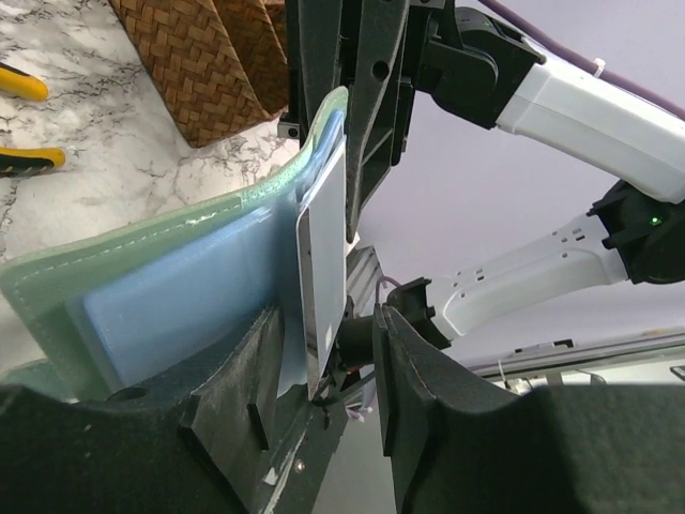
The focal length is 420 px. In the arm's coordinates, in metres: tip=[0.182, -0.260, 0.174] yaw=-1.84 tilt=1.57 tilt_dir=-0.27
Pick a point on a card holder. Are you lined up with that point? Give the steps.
Card holder: pixel (39, 283)
Spot straight below the gripper: (319, 317)
Error right in the image ~ -0.077 m
Error up in the image ~ -0.030 m (measured in the arm's xy plane; from this camera angle, the point appears above the landing spot)
Image right, in the arm's axes = (cos(yaw), sin(yaw)) = (cos(-1.84), sin(-1.84)) = (-0.266, -0.964)
Image up, in the arm's axes = (-sin(yaw), cos(yaw)) = (0.964, -0.266)
Move = error right * image right + error up * image up = -0.077 * (-0.266, -0.964) + (-0.030) * (0.964, -0.266) = (-0.008, 0.082) m
Goal = tip + move = (0.182, -0.260) + (-0.008, 0.082) = (0.174, -0.178) m
Length of the move = sqrt((-0.008)**2 + 0.082**2) = 0.082 m
Lined up (within 0.02 m)? 0.082 >= 0.02, so no
